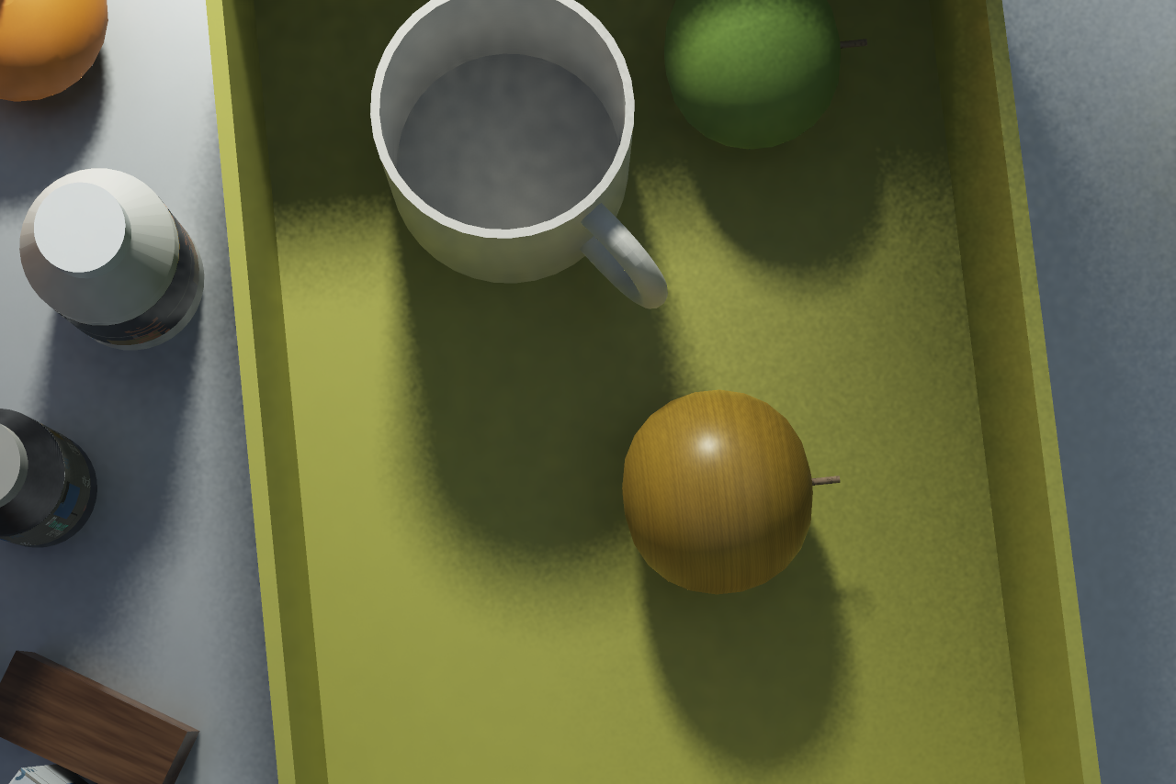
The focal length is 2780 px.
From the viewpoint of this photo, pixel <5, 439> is 35.6 inches away.
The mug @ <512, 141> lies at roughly 40.2 inches from the camera.
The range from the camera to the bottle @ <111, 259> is 35.9 inches.
